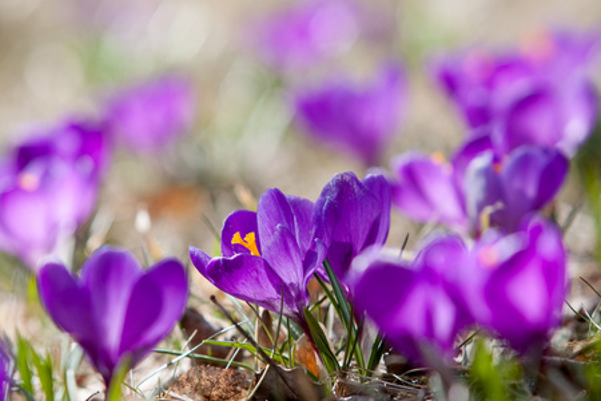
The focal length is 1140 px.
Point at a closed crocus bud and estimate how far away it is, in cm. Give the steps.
Position in the image: (115, 305)
Edge pixels: (42, 301), (183, 308)
Apparent span = sqrt((183 - 42)^2 + (308 - 301)^2) = 141 px
Real span ≈ 4.7 cm
Distance = focal length * real span / apparent span = 1140 * 4.7 / 141 = 38.0 cm
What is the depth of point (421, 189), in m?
0.504
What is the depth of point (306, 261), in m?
0.385
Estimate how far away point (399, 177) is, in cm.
50.3
